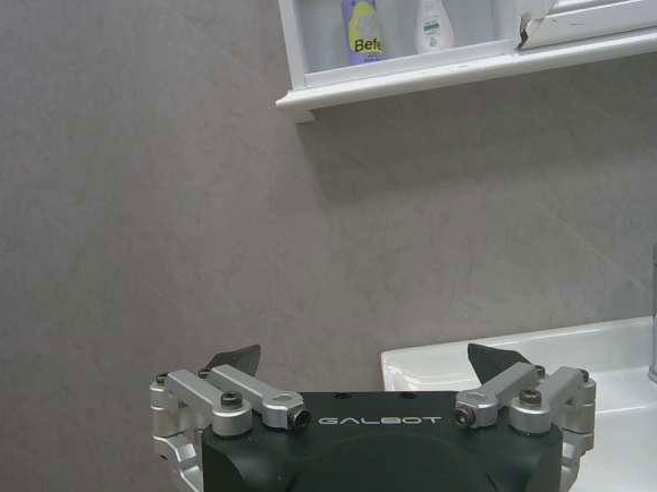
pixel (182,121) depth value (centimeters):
66.8
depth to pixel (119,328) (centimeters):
72.8
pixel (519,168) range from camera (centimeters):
63.2
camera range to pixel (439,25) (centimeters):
57.0
